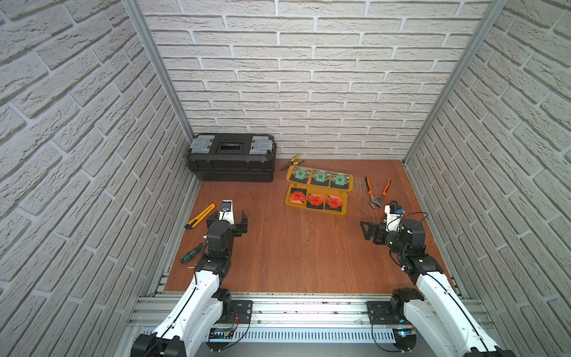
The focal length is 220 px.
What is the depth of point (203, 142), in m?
1.048
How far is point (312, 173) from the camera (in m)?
0.977
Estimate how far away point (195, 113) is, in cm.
104.5
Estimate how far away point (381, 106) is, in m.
1.016
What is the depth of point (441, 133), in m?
0.986
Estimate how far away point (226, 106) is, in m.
1.015
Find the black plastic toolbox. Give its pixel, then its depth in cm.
(223, 157), 100.7 cm
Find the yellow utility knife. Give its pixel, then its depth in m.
(202, 215), 0.988 m
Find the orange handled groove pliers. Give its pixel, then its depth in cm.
(374, 201), 104.4 cm
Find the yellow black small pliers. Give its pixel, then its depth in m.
(294, 161), 1.223 m
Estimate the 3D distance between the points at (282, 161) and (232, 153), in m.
0.310
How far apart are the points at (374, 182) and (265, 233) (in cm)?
61.1
